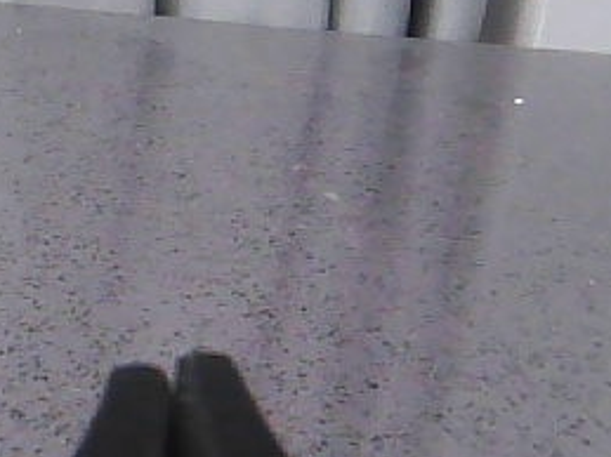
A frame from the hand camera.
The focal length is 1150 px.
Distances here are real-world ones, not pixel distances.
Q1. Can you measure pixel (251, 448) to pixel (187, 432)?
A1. 0.006 metres

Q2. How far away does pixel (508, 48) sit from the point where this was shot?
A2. 0.744 metres

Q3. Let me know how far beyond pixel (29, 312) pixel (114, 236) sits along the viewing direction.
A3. 0.058 metres

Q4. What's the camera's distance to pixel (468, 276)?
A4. 0.419 metres

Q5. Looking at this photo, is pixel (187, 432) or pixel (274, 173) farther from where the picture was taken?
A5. Pixel (274, 173)

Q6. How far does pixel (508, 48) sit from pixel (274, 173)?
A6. 0.306 metres

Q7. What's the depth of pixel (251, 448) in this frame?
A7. 0.096 metres

